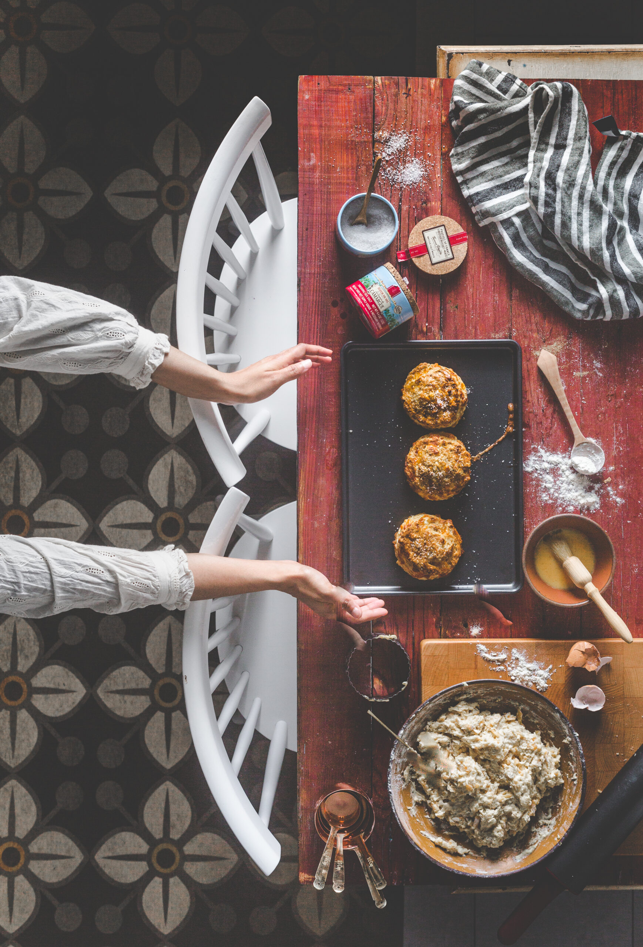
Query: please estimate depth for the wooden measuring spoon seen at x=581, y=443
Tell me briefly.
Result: Around 1.135 metres.
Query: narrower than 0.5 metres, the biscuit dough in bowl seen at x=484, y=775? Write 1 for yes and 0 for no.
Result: 1
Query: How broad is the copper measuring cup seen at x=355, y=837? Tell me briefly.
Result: Roughly 0.081 metres.
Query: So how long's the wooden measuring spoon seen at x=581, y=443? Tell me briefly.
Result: Somewhere around 0.196 metres.
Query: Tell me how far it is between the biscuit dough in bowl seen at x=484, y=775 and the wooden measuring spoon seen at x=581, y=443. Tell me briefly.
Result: Close to 0.483 metres.
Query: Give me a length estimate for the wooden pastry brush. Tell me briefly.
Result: It measures roughly 0.187 metres.
